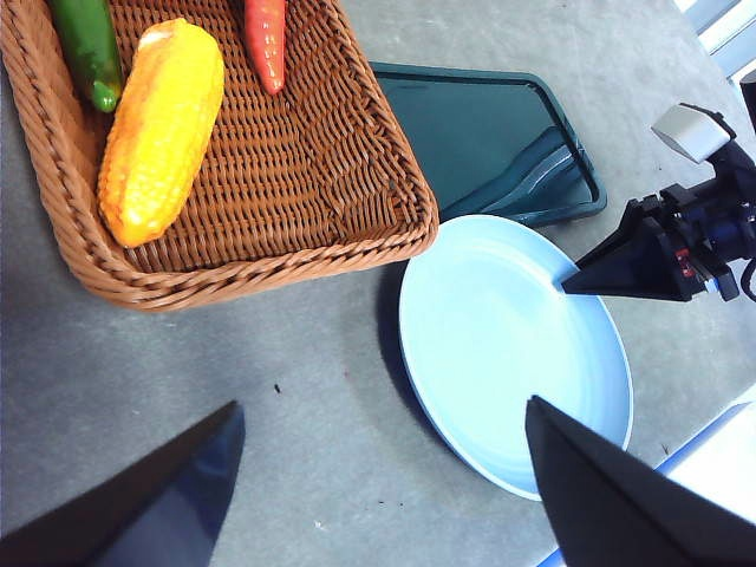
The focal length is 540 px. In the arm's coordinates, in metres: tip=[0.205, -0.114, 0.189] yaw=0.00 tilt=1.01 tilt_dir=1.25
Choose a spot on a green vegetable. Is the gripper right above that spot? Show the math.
Green vegetable: pixel (83, 20)
Where the gripper would land: (224, 529)
Offset right in the image: about -0.129 m
Offset up in the image: about 0.240 m
Image right, in the arm's axes = (cos(yaw), sin(yaw)) = (cos(0.00), sin(0.00)) = (1.000, 0.000)
Image up, in the arm's axes = (-sin(yaw), cos(yaw)) = (0.000, 1.000)
Move = offset right * image right + offset up * image up = -0.129 * (1.000, 0.000) + 0.240 * (0.000, 1.000) = (-0.129, 0.240) m
Goal = tip + move = (0.205, -0.114) + (-0.129, 0.240) = (0.076, 0.126) m
Length of the move = sqrt((-0.129)^2 + 0.240^2) = 0.272 m
Lined up (within 0.02 m)? 0.272 >= 0.02, so no
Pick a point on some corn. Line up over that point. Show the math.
Corn: pixel (169, 106)
Where the gripper would land: (224, 529)
Offset right in the image: about -0.073 m
Offset up in the image: about 0.182 m
Image right, in the arm's axes = (cos(yaw), sin(yaw)) = (cos(0.00), sin(0.00)) = (1.000, 0.000)
Image up, in the arm's axes = (-sin(yaw), cos(yaw)) = (0.000, 1.000)
Move = offset right * image right + offset up * image up = -0.073 * (1.000, 0.000) + 0.182 * (0.000, 1.000) = (-0.073, 0.182) m
Goal = tip + move = (0.205, -0.114) + (-0.073, 0.182) = (0.132, 0.068) m
Length of the move = sqrt((-0.073)^2 + 0.182^2) = 0.196 m
Lined up before the move (within 0.02 m)? 0.196 >= 0.02, so no
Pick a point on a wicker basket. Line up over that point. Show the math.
Wicker basket: pixel (311, 188)
Where the gripper would land: (224, 529)
Offset right in the image: about 0.019 m
Offset up in the image: about 0.208 m
Image right, in the arm's axes = (cos(yaw), sin(yaw)) = (cos(0.00), sin(0.00)) = (1.000, 0.000)
Image up, in the arm's axes = (-sin(yaw), cos(yaw)) = (0.000, 1.000)
Move = offset right * image right + offset up * image up = 0.019 * (1.000, 0.000) + 0.208 * (0.000, 1.000) = (0.019, 0.208) m
Goal = tip + move = (0.205, -0.114) + (0.019, 0.208) = (0.224, 0.094) m
Length of the move = sqrt(0.019^2 + 0.208^2) = 0.209 m
Lined up before the move (within 0.02 m)? 0.209 >= 0.02, so no
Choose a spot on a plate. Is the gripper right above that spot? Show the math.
Plate: pixel (494, 336)
Where the gripper would land: (224, 529)
Offset right in the image: about 0.170 m
Offset up in the image: about 0.139 m
Image right, in the arm's axes = (cos(yaw), sin(yaw)) = (cos(0.00), sin(0.00)) = (1.000, 0.000)
Image up, in the arm's axes = (-sin(yaw), cos(yaw)) = (0.000, 1.000)
Move = offset right * image right + offset up * image up = 0.170 * (1.000, 0.000) + 0.139 * (0.000, 1.000) = (0.170, 0.139) m
Goal = tip + move = (0.205, -0.114) + (0.170, 0.139) = (0.375, 0.025) m
Length of the move = sqrt(0.170^2 + 0.139^2) = 0.220 m
Lined up (within 0.02 m)? 0.220 >= 0.02, so no
